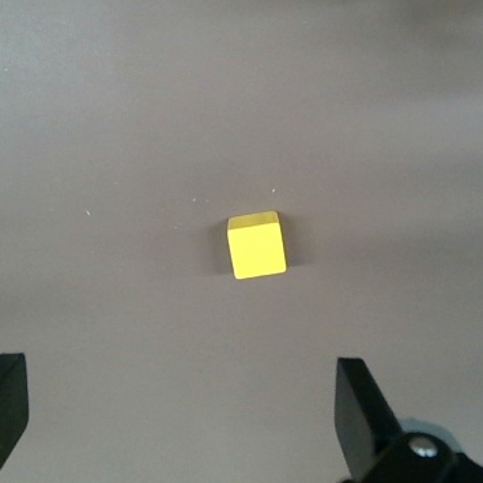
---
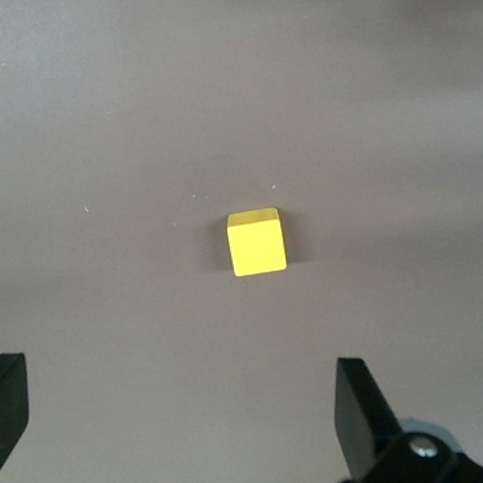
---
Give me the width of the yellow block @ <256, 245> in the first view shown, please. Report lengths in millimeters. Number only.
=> 50
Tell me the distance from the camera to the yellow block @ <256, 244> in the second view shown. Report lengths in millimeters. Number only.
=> 483
